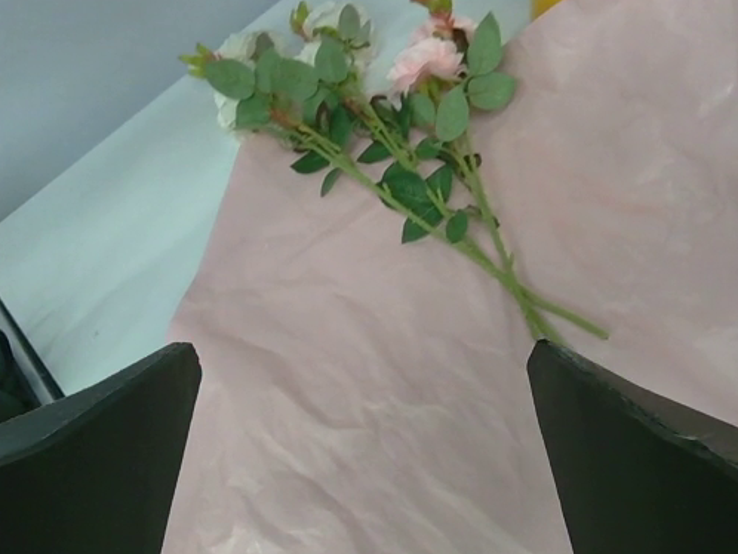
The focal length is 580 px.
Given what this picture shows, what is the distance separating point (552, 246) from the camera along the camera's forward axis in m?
0.43

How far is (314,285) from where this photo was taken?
46.8 cm

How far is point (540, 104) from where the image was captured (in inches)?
19.47

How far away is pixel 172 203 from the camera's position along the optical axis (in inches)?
22.47

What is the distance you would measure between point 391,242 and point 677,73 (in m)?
0.24

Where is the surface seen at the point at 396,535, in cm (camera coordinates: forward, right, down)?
(34.5, 1.7, 15.6)

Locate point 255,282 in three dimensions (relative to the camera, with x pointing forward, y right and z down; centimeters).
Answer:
(48.3, -9.4, 0.4)

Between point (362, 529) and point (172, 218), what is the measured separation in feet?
1.15

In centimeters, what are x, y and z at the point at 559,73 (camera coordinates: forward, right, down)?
(47.6, 15.6, -16.6)

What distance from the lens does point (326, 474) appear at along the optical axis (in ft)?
1.23

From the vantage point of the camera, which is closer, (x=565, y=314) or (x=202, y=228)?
(x=565, y=314)

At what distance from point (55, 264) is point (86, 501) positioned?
0.55 meters

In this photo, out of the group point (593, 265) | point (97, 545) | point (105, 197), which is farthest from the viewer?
point (105, 197)

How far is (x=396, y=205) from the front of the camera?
1.568ft

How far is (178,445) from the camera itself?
0.14 metres

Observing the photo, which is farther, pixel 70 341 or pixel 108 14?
pixel 108 14

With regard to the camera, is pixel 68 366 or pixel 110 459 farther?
pixel 68 366

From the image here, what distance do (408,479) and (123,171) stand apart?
0.46 meters

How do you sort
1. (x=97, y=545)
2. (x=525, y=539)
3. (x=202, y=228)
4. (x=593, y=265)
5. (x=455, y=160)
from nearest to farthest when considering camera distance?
(x=97, y=545)
(x=525, y=539)
(x=593, y=265)
(x=455, y=160)
(x=202, y=228)

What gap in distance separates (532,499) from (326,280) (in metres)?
0.22

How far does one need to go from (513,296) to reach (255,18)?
0.54 metres

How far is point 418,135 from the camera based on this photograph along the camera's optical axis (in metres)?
0.53

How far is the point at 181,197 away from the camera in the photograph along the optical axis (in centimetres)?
57.1
